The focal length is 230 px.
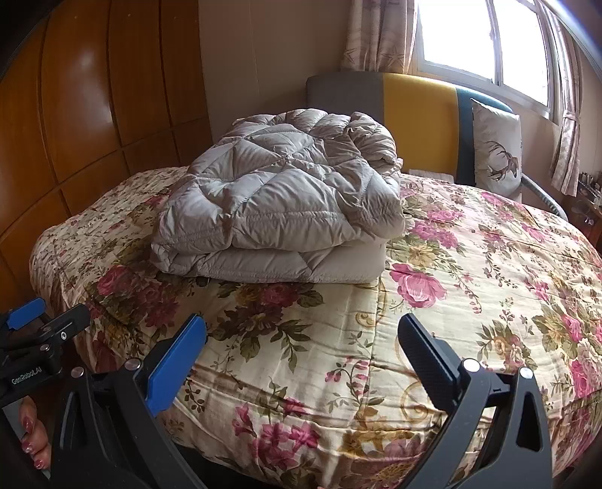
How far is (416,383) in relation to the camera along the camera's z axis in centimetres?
13.1

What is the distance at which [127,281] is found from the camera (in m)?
0.238

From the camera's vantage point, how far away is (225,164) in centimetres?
22.9

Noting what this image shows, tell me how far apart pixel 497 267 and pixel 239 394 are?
0.331 meters

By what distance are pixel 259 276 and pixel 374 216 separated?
0.370 ft

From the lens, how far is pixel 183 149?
4.062ft

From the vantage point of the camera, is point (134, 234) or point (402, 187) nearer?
point (134, 234)

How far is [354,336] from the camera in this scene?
17.0 centimetres

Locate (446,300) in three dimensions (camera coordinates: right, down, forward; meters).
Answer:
(0.148, 0.048, 0.197)

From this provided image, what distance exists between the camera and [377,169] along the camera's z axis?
22.1 centimetres

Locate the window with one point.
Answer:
[485,41]

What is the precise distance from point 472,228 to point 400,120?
84.2 cm

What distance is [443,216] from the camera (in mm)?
330

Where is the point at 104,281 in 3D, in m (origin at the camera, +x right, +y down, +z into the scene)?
(-0.280, 0.040, 0.240)

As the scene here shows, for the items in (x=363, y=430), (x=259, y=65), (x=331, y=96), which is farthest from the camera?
(x=259, y=65)

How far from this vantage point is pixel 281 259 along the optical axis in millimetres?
196

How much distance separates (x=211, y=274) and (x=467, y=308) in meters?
0.257

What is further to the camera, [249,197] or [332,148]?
[332,148]
